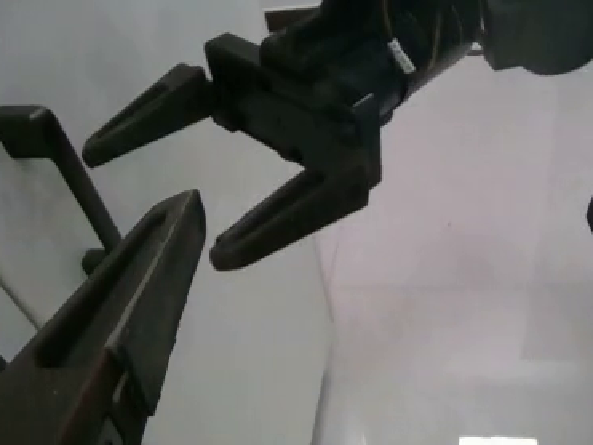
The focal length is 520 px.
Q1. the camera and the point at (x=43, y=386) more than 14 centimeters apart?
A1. No.

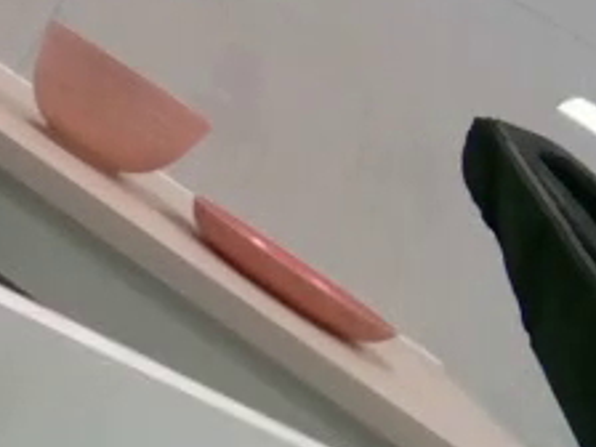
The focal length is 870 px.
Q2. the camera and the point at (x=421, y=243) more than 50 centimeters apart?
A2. Yes.

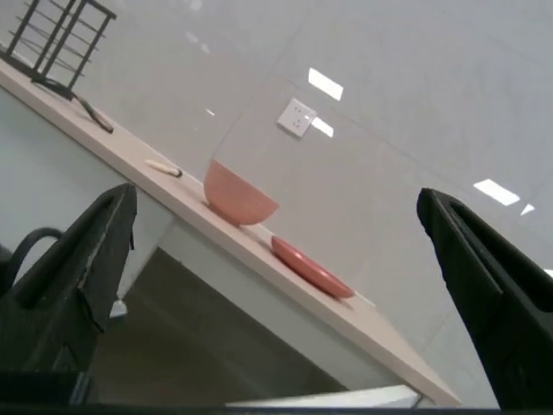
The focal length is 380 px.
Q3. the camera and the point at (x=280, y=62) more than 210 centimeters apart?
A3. No.

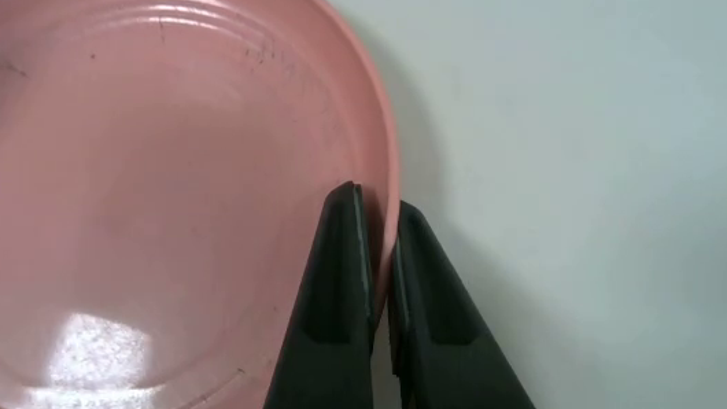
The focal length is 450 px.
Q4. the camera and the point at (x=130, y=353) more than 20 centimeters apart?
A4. No.

